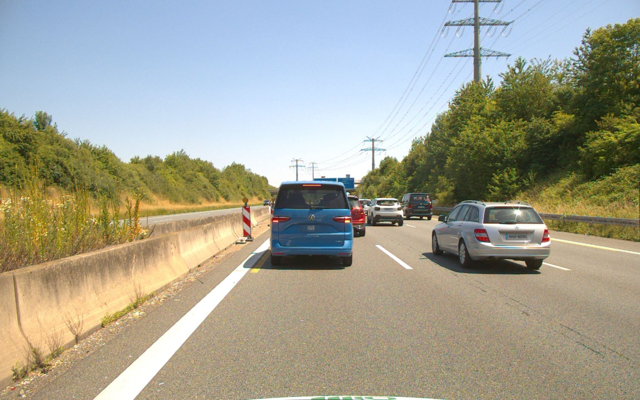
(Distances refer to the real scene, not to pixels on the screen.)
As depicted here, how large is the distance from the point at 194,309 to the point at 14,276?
2848 mm

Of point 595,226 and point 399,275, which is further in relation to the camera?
point 595,226

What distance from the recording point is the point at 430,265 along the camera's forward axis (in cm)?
1220

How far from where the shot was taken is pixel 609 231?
23.1 metres

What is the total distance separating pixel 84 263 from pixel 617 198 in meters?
28.7

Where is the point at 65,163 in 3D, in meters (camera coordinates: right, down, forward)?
(-29.12, -3.53, 60.31)

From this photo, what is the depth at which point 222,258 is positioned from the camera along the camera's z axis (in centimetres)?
1363

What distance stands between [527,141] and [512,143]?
1599 mm

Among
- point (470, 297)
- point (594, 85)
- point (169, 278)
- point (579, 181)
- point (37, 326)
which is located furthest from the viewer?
point (594, 85)

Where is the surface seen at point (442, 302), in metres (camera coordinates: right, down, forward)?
(1.76, 1.51, 8.04)

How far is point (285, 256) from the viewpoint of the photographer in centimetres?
1235

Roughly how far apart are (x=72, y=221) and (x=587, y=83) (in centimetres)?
4955

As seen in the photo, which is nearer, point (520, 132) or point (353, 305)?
point (353, 305)

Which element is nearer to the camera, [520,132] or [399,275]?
[399,275]

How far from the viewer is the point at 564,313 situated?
23.6 feet

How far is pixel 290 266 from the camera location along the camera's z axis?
12.1 meters

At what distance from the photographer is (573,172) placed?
3986 cm

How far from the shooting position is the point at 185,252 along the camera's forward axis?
11081 mm

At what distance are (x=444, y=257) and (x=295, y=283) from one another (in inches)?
225

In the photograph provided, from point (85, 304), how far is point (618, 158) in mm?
33518

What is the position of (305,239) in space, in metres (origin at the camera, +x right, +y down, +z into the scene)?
(-0.43, 0.88, 11.62)

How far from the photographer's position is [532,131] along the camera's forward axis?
150 feet

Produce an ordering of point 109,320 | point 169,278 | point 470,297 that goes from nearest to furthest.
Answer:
1. point 109,320
2. point 470,297
3. point 169,278
